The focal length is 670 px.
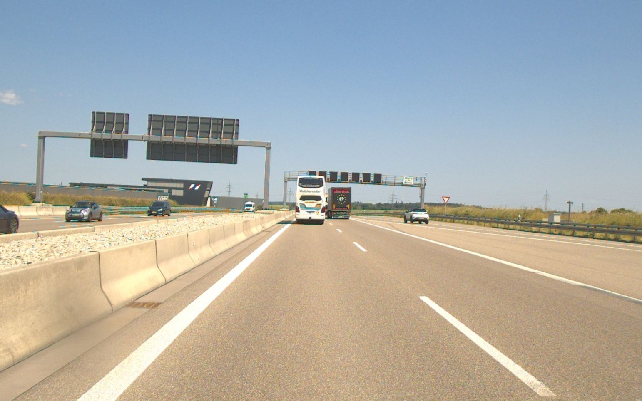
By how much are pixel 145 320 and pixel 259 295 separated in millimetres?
3006

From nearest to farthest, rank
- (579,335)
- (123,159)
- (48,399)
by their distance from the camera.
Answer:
(48,399), (579,335), (123,159)

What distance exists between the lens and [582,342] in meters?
7.91

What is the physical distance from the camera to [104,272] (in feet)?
31.4

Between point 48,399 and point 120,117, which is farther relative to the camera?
point 120,117

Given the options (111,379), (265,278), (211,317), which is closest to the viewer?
(111,379)

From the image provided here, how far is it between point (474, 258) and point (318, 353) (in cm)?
1457

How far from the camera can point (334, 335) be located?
8170 millimetres

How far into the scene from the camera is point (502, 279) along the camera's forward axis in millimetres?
15078

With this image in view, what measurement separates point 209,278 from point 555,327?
764 cm

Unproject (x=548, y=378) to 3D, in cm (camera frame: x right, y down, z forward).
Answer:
(212, 158, 626)

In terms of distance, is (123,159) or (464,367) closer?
(464,367)

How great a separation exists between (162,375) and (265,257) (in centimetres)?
1402

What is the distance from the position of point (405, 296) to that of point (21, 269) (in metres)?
6.42

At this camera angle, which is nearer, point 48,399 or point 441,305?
point 48,399

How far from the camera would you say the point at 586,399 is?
5564mm

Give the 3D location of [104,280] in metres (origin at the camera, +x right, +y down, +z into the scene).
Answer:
(-3.07, 1.09, 9.53)

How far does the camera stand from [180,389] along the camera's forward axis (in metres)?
5.66

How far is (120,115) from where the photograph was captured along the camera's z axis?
6533 centimetres

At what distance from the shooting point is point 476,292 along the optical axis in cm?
1270

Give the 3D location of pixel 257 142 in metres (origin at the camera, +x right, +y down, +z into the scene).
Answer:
(-6.06, -5.30, 64.74)

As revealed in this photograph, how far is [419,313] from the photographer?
396 inches

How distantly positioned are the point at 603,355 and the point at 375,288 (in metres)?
6.18
